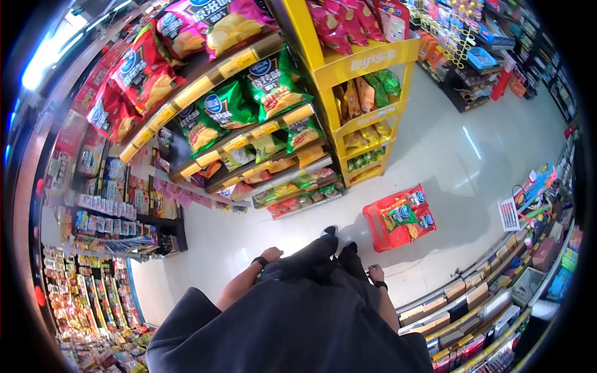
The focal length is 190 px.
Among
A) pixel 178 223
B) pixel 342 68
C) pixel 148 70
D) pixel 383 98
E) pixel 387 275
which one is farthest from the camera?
pixel 178 223

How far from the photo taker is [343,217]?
1.501 metres

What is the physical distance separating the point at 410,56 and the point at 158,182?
0.949 meters

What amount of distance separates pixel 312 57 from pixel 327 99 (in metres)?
0.167

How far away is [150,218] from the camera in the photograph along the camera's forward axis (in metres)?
1.525

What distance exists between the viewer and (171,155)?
67.9 cm

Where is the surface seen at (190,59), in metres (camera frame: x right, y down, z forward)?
(-0.299, -0.346, 0.391)

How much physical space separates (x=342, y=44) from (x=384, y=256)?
152.2 centimetres

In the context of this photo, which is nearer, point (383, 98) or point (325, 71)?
point (325, 71)

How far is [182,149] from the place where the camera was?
2.215 feet

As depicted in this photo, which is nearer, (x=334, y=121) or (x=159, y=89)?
(x=159, y=89)

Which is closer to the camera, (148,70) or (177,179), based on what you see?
(148,70)

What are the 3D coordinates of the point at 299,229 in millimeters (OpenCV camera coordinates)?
(26, 422, 1687)

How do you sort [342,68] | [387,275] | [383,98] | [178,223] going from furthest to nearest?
[178,223] > [387,275] > [383,98] > [342,68]

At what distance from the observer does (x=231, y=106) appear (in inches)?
17.38

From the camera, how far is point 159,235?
5.107 ft

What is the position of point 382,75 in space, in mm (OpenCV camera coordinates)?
(294, -365, 529)

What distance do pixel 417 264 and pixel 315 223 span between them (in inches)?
39.96

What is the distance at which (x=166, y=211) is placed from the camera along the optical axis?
67.43 inches

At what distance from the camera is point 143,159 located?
1.672ft

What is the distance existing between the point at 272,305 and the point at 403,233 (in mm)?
910

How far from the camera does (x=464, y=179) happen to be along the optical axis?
131.0 centimetres

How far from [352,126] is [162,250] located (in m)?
2.067
